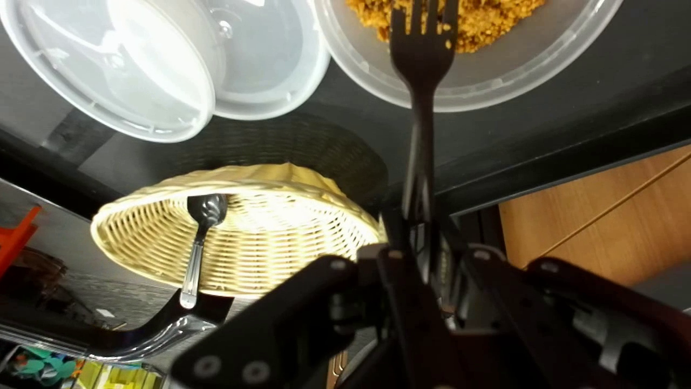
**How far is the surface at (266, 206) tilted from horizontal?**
approx. 1 deg

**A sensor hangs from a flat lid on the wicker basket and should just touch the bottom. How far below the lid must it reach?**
approx. 5.2 centimeters

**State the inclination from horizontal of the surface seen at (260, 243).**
approx. 56 deg

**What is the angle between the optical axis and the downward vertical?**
approx. 53 deg

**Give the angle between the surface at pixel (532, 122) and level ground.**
approx. 0 deg

